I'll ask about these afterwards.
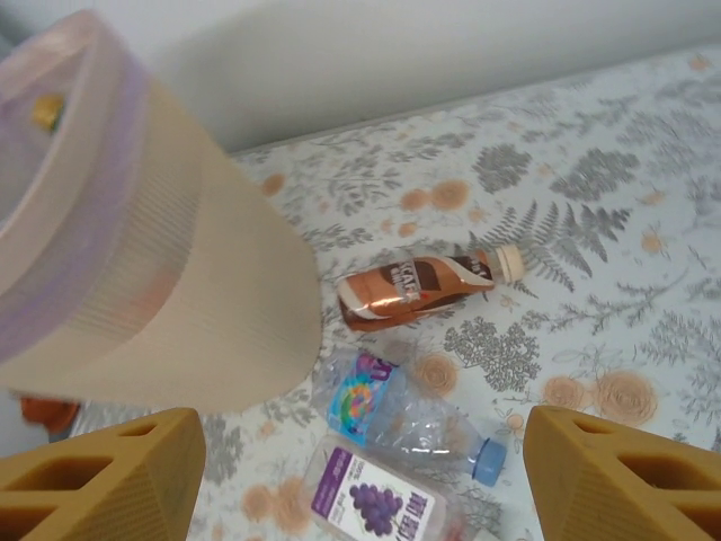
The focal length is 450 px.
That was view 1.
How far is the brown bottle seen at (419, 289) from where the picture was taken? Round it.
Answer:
38 cm.
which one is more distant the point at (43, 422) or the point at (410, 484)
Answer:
The point at (43, 422).
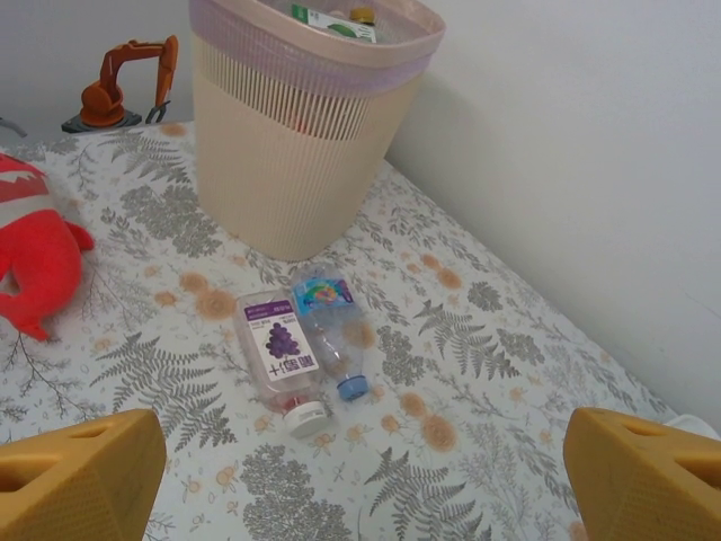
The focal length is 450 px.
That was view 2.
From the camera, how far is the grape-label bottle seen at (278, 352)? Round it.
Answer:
45 cm.
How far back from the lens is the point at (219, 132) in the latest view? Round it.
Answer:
50 cm.
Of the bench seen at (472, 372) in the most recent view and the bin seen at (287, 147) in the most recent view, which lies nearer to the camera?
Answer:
The bin.
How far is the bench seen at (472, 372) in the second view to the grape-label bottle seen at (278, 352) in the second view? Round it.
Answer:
25 cm.
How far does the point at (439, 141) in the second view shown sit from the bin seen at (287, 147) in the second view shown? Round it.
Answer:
43 cm.
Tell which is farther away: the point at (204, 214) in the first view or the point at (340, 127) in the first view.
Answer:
The point at (340, 127) in the first view.
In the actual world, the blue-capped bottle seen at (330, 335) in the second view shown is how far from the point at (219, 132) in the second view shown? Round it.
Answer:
26 cm.
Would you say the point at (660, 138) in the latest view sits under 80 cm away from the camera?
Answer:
Yes.
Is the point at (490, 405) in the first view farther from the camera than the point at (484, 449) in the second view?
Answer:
No.
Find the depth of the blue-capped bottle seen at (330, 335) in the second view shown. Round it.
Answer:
49 cm.
